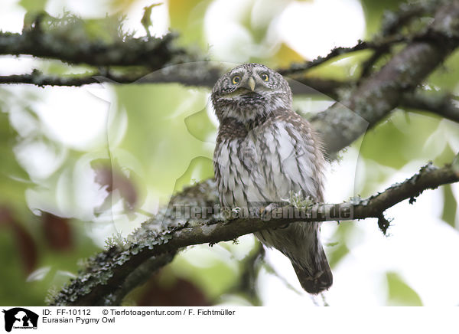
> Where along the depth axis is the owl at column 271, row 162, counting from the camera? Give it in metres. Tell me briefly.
Estimated at 0.519 meters.
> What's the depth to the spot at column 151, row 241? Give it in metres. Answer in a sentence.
It's 0.494 meters away.
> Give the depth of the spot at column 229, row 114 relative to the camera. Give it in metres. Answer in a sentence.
The depth is 0.509 meters.
